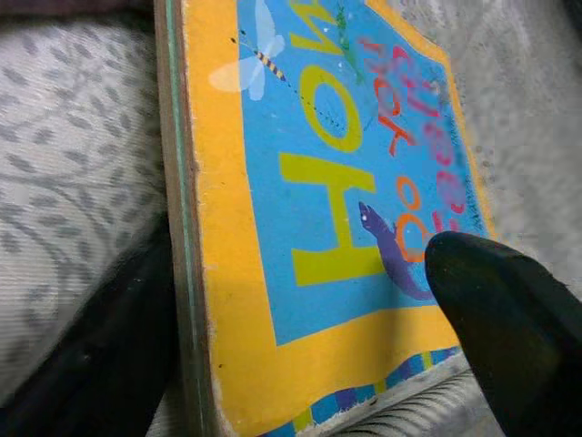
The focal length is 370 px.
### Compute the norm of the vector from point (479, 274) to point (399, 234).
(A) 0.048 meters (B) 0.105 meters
A

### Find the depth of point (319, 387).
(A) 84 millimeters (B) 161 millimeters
A

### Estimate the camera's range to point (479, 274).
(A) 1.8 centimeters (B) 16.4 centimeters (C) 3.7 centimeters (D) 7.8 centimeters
D

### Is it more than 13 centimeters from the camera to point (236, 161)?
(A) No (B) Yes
A

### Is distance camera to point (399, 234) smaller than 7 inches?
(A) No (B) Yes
B

